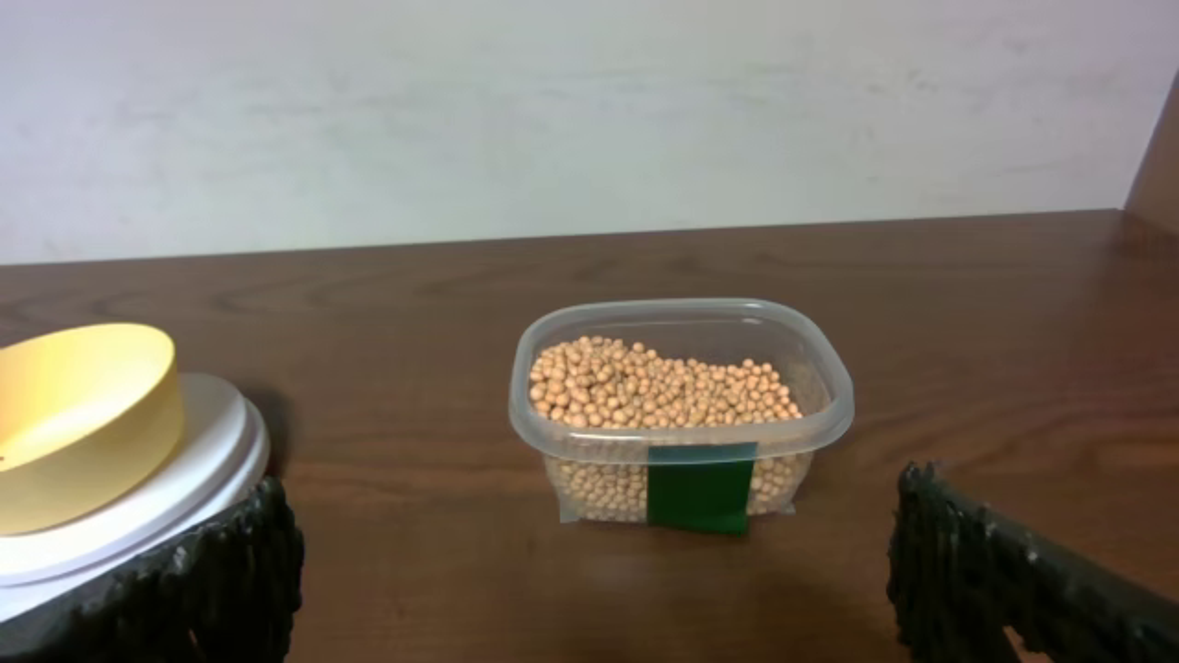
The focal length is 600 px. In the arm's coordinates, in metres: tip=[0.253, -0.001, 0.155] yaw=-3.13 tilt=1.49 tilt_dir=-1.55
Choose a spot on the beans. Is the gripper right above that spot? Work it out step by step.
Beans: pixel (665, 391)
Going straight down, the gripper lands: below the picture
Gap right in the picture ≈ 0.033 m
Gap up in the picture ≈ 0.183 m
Picture right, in the arm's axes = (cos(yaw), sin(yaw)) = (cos(-3.13), sin(-3.13)) = (-1.000, -0.012)
Picture up, in the arm's axes = (-sin(yaw), cos(yaw)) = (0.012, -1.000)
Move = gap right × picture right + gap up × picture up = 0.033 × (-1.000, -0.012) + 0.183 × (0.012, -1.000) = (-0.031, -0.183) m
New position = tip + move = (0.253, -0.001) + (-0.031, -0.183) = (0.222, -0.184) m
Distance to move = √((-0.031)² + (-0.183)²) = 0.186 m
Lined up (within 0.02 m)? 0.186 ≥ 0.02, so no
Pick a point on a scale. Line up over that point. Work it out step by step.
Scale: pixel (185, 488)
Going straight down, the gripper lands: below the picture
Gap right in the picture ≈ -0.203 m
Gap up in the picture ≈ 0.145 m
Picture right, in the arm's axes = (cos(yaw), sin(yaw)) = (cos(-3.13), sin(-3.13)) = (-1.000, -0.012)
Picture up, in the arm's axes = (-sin(yaw), cos(yaw)) = (0.012, -1.000)
Move = gap right × picture right + gap up × picture up = -0.203 × (-1.000, -0.012) + 0.145 × (0.012, -1.000) = (0.205, -0.143) m
New position = tip + move = (0.253, -0.001) + (0.205, -0.143) = (0.458, -0.144) m
Distance to move = √(0.205² + (-0.143)²) = 0.250 m
Lined up before moving (within 0.02 m)? 0.250 ≥ 0.02, so no
